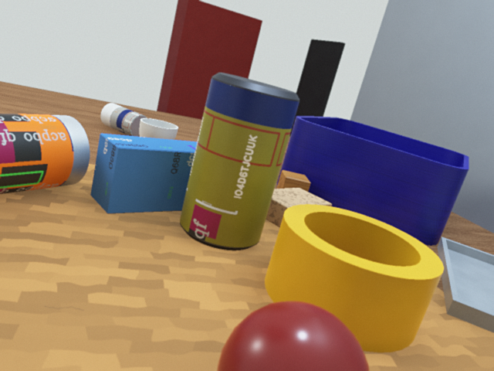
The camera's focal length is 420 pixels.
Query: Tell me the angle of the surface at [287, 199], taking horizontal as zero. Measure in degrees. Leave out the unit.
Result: 0
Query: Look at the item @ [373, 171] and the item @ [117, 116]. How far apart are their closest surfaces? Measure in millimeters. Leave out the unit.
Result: 197
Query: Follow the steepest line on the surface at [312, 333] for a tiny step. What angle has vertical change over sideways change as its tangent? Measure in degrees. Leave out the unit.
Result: 21
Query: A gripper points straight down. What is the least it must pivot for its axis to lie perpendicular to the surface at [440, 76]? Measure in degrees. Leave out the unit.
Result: 90
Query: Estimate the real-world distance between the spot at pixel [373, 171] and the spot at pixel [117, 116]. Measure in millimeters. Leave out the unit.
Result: 342
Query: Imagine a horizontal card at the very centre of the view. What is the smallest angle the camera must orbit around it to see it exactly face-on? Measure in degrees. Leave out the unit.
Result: 74
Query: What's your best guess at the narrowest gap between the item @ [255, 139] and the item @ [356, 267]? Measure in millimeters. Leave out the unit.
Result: 24
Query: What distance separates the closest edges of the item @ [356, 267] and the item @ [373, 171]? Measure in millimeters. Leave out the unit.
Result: 146
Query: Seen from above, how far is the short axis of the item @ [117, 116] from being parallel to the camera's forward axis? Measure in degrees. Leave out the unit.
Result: 33
